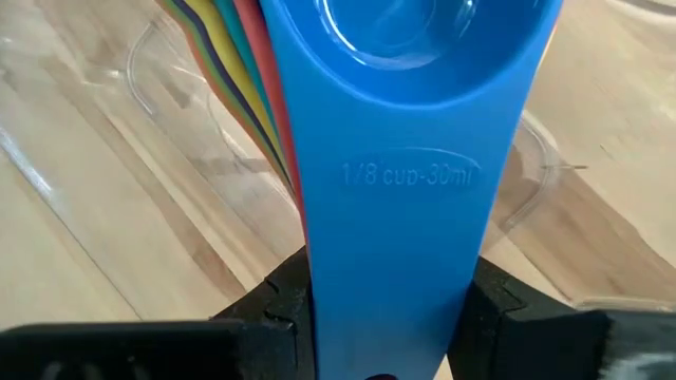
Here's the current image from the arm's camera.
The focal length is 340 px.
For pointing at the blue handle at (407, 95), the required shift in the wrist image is up.
